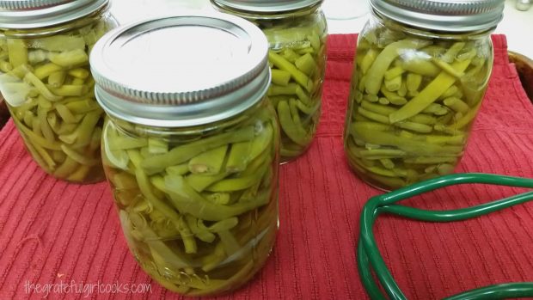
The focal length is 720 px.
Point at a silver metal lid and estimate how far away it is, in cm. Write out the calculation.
Position in the image: (181, 70)
Opposite edges: (94, 76), (267, 63)
Apparent size = sqrt((267 - 94)^2 + (76 - 63)^2) = 173 px
Real size: about 7.2 cm
Depth = focal length * real size / apparent size = 720 * 7.2 / 173 = 30.0 cm
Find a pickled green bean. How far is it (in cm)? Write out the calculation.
Position in the image: (194, 150)
Opposite edges: (143, 168), (253, 129)
Apparent size = sqrt((253 - 143)^2 + (168 - 129)^2) = 117 px
Real size: about 4.9 cm
Depth = focal length * real size / apparent size = 720 * 4.9 / 117 = 30.2 cm
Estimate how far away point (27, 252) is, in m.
0.379
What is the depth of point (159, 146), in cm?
30.1
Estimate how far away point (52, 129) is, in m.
0.397
